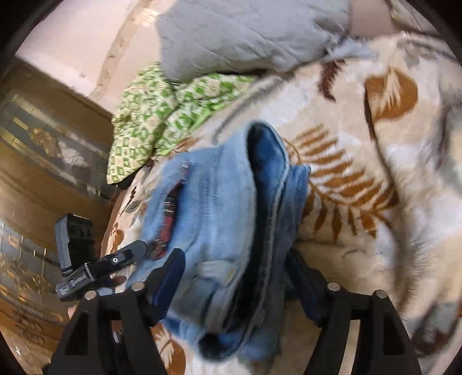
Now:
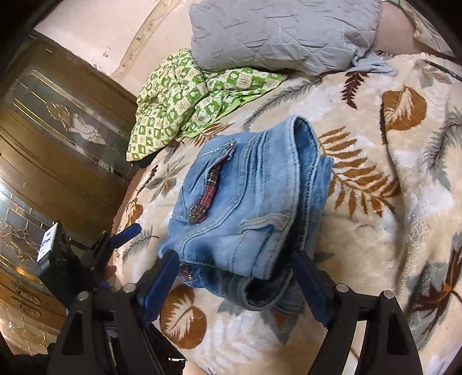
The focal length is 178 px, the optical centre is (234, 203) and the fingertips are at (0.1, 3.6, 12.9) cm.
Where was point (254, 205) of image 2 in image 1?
[208, 241]
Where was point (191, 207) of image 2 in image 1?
[152, 241]
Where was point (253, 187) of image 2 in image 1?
[208, 217]
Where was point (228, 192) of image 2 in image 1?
[186, 223]
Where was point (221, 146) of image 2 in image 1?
[177, 168]
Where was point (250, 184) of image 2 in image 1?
[204, 214]
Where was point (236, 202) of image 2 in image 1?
[192, 236]
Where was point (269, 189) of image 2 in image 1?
[222, 221]
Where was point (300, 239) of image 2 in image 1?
[261, 284]
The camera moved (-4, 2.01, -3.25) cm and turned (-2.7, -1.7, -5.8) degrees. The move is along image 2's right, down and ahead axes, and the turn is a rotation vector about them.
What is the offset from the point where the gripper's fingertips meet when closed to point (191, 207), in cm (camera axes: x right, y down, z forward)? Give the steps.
Match in image 1: (152, 241)
Lens distortion: too large to triangulate
Estimated depth ≈ 22.6 cm
Right of the camera = (x - centre x) · depth / focal length = (191 - 234) · 22.6 / 178 = -5.5 cm
Down from the camera = (y - centre y) · depth / focal length = (207 - 203) · 22.6 / 178 = 0.5 cm
From the fingertips = (right, down, depth) - fingertips = (-5.5, 0.5, 22.6) - (0.1, 3.6, 12.9) = (-5.6, -3.1, 9.7) cm
Is that point where the fingertips would close? no
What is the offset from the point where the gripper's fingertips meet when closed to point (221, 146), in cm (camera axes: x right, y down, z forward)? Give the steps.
Match in image 1: (177, 168)
Lens distortion: small
With the camera's turn undone = (177, 168) rotated by (2.7, 1.7, 5.8) degrees = (186, 154)
Shift in x = 186 - 221 = -35 px
Pixels from centre = 186 - 234 = -48 px
Depth = (focal length · move right - pixels from centre · move ahead) / shift = (178 · (-4) - (-48) · (-3.25)) / (-35) = (-712 - 156) / (-35) = -868 / (-35) = 24.8 cm
Right of the camera ≈ -1.8 cm
Down from the camera ≈ -8.3 cm
From the fingertips = (right, down, depth) - fingertips = (-1.8, -8.3, 24.8) - (0.1, 3.6, 12.9) = (-1.9, -11.9, 11.9) cm
Is that point where the fingertips would close? no
